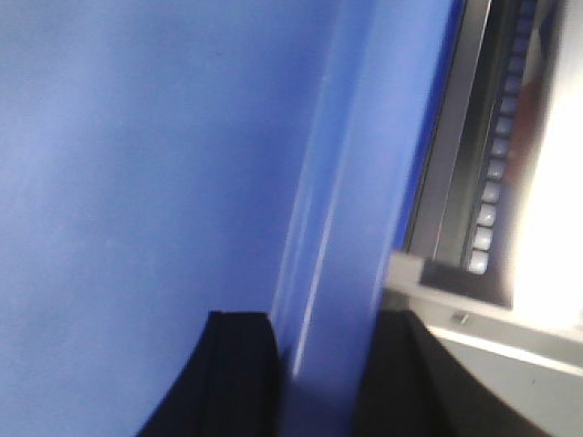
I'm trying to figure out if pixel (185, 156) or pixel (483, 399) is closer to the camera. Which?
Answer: pixel (483, 399)
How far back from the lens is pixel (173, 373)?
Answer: 0.204 meters
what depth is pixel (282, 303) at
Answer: 0.195 meters
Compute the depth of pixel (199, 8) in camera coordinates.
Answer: 0.217 meters
